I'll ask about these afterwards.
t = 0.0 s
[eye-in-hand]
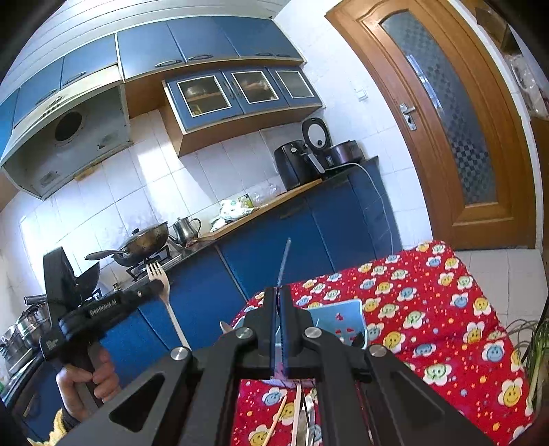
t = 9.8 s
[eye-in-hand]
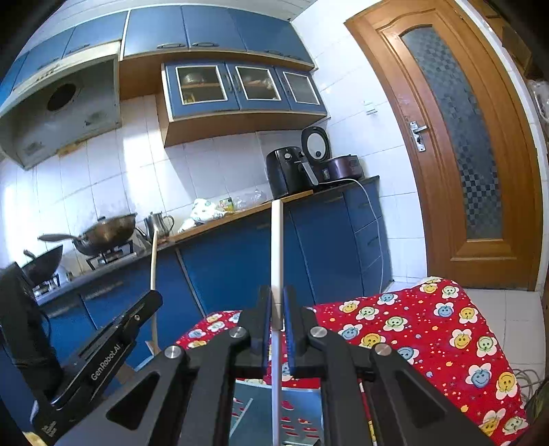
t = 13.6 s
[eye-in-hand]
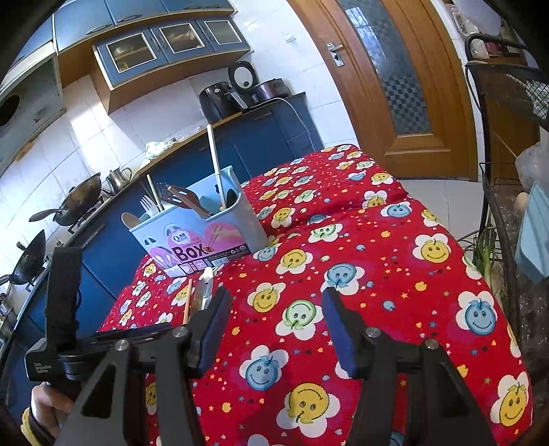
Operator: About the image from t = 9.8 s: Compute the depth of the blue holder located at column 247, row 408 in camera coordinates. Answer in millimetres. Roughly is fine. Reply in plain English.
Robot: The camera is separated from the blue holder located at column 247, row 408 by 124 millimetres.
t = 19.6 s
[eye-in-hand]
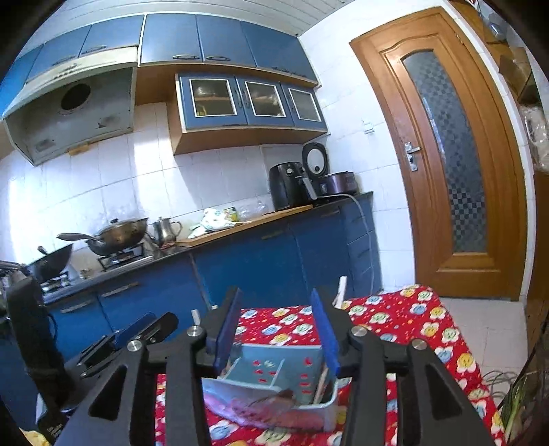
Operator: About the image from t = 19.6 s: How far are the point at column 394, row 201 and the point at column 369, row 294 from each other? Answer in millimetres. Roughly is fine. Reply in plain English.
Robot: Measured in 3D, the distance from the point at column 394, row 201 to the point at column 369, row 294 is 681 millimetres.
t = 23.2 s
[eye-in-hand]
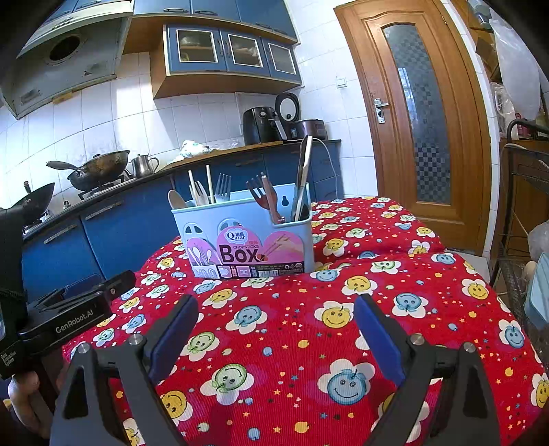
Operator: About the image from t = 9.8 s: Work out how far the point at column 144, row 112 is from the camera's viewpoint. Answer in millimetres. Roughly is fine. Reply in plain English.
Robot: Along the camera's viewing axis, the point at column 144, row 112 is 925 millimetres out.
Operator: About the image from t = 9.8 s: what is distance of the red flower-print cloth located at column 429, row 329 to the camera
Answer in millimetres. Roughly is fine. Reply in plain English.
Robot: The red flower-print cloth located at column 429, row 329 sits 219 millimetres from the camera.
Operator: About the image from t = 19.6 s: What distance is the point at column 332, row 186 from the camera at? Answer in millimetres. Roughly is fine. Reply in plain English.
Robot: Seen from the camera, the point at column 332, row 186 lies at a depth of 1334 millimetres.
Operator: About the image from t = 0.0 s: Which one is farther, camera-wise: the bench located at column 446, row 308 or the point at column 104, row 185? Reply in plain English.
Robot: Of the bench located at column 446, row 308 and the point at column 104, row 185, the camera is farther from the point at column 104, row 185.
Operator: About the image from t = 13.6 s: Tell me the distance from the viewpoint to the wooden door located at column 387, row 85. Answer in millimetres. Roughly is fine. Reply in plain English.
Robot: The camera is separated from the wooden door located at column 387, row 85 by 880 millimetres.
